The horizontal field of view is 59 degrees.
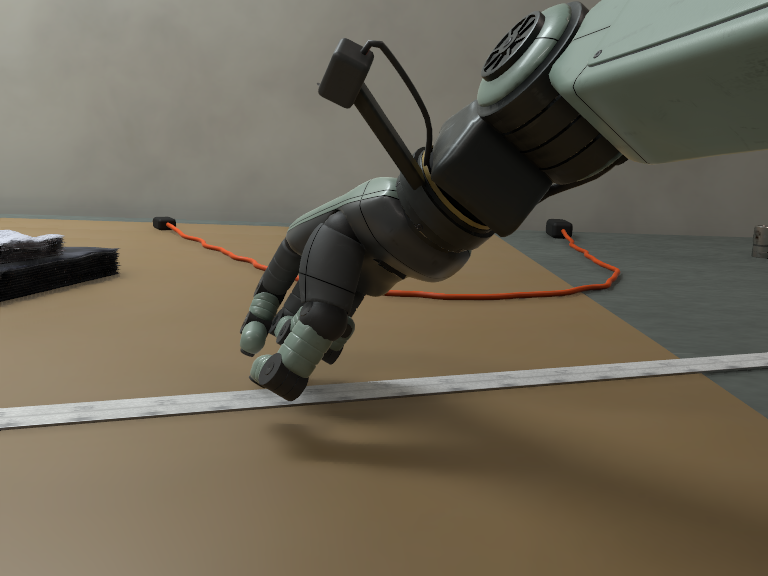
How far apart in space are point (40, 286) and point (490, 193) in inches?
23.14

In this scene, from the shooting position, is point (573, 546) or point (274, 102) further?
point (274, 102)

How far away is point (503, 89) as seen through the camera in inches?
12.71

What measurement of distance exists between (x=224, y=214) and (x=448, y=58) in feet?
1.97

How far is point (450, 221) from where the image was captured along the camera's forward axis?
36.8 centimetres

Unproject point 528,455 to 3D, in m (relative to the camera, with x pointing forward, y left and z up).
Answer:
(0.396, -0.084, -0.097)

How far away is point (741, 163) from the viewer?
1.56m

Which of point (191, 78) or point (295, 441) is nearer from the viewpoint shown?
point (295, 441)

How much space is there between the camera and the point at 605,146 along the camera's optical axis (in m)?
0.33

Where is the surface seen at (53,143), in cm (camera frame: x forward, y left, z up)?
(148.9, 72.0, 31.5)

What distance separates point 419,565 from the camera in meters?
0.29

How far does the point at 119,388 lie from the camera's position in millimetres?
477

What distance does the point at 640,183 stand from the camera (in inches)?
61.28

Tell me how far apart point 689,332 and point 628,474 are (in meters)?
0.36

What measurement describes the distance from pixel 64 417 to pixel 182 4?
4.087ft

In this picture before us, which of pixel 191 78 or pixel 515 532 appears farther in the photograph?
pixel 191 78

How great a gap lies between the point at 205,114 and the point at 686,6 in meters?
1.38

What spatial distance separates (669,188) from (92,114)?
129.4 cm

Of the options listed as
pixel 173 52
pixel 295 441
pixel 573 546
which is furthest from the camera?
pixel 173 52

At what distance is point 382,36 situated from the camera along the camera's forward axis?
4.820 feet

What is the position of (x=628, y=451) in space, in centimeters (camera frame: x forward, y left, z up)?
(40.7, -14.5, -9.7)

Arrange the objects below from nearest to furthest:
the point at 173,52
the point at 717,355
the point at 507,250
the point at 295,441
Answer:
the point at 295,441 → the point at 717,355 → the point at 507,250 → the point at 173,52

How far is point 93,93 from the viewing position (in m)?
1.47
